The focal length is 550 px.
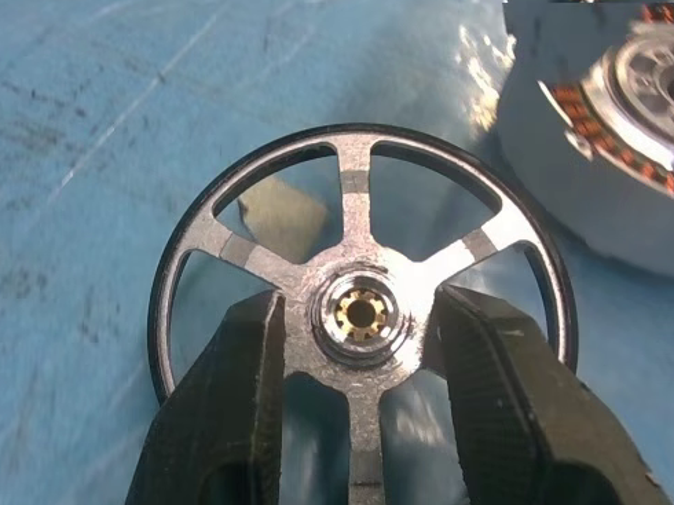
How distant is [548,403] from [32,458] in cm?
10.3

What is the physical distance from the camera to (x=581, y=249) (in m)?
0.150

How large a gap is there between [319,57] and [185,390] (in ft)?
0.459

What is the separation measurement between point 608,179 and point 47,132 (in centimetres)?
15.0

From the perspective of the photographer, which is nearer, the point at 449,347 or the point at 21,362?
the point at 449,347

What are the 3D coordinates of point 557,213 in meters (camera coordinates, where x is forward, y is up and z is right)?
(0.143, 0.010, 0.057)

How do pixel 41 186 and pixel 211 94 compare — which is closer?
pixel 41 186

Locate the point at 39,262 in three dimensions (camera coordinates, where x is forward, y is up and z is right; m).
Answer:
(0.132, -0.002, -0.075)

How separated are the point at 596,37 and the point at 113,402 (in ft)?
0.403

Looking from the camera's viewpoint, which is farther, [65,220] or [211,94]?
[211,94]

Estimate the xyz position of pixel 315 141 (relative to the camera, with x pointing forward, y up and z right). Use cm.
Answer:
(11.4, 2.3, -0.4)

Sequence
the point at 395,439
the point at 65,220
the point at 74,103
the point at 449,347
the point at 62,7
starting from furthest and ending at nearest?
1. the point at 62,7
2. the point at 74,103
3. the point at 65,220
4. the point at 395,439
5. the point at 449,347

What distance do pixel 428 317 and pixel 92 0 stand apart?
166mm

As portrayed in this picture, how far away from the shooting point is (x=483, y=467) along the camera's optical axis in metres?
0.073

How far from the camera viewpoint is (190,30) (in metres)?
0.182

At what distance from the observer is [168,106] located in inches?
6.44

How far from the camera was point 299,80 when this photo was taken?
17.5cm

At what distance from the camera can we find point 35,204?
14.1 centimetres

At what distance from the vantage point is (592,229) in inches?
5.51

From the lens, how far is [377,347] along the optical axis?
97 millimetres

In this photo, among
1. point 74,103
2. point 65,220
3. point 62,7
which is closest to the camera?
point 65,220

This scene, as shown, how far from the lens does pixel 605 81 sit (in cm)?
14.6

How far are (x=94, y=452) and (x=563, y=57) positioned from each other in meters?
0.130
